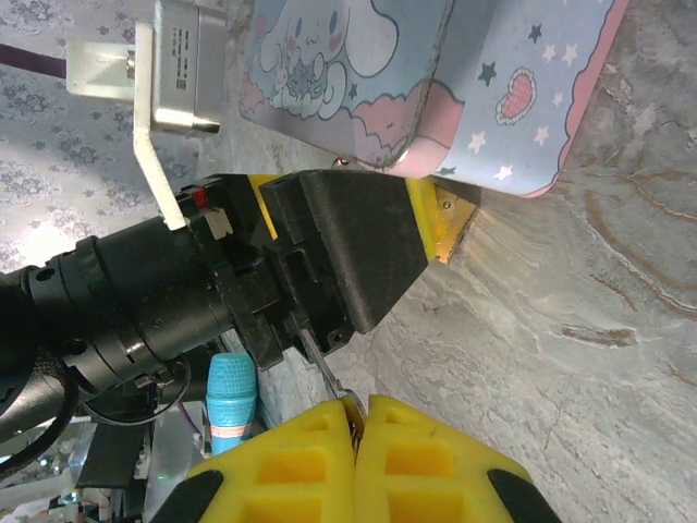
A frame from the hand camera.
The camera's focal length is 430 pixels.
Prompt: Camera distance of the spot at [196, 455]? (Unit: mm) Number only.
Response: 540

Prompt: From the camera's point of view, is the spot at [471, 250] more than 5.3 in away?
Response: yes

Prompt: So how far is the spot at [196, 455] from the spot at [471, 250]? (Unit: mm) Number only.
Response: 498

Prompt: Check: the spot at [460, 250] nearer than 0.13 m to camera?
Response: no

